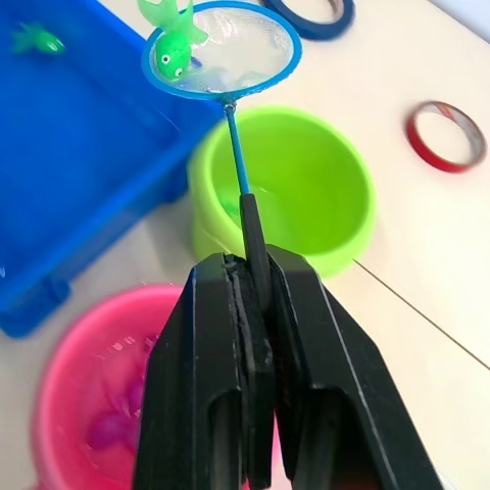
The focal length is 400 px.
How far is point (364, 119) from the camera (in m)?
0.39
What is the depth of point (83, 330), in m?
0.21
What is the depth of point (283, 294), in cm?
7.0
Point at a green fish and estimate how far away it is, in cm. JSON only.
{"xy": [36, 36], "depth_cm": 32.4}
